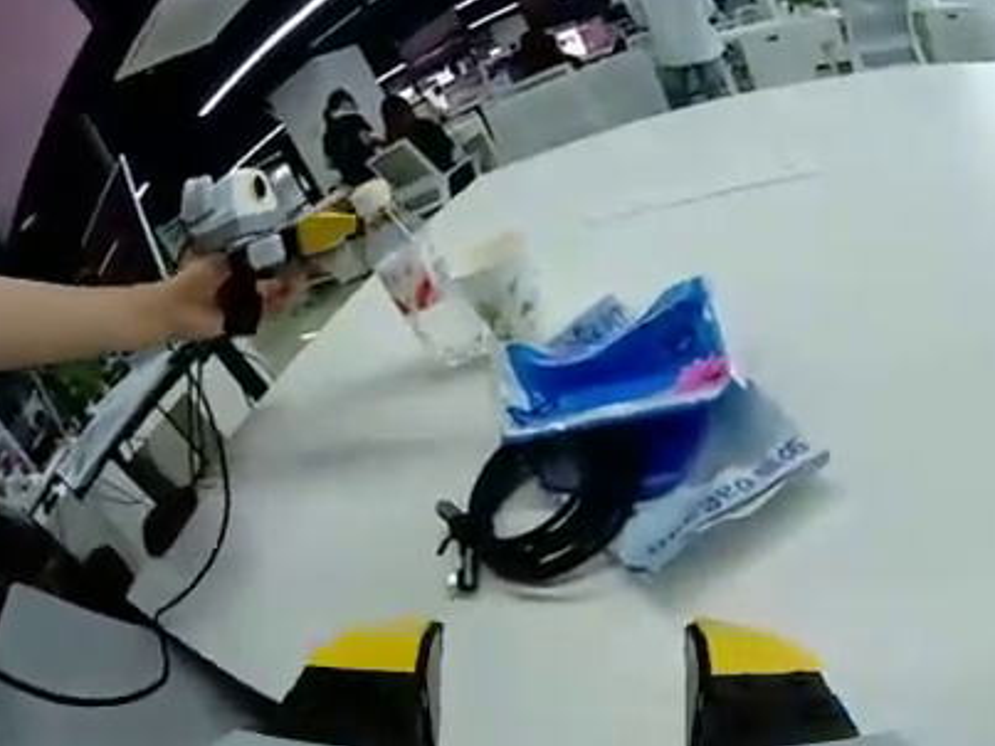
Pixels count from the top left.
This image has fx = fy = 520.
the bottle at [416, 277] how wide
Answer in centimetres.
about 5.2 cm

What's the length of the vector from the paper cup at [497, 285] to the bottle at [416, 277]? Answer in centimetres.
about 7.3 cm

